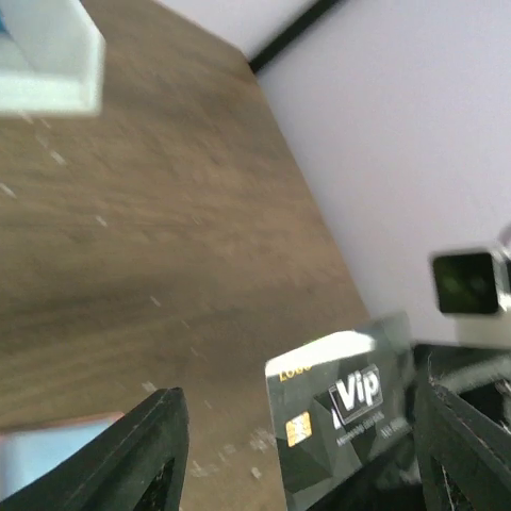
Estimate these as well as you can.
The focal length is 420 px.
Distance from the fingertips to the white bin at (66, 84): 37.0 cm.
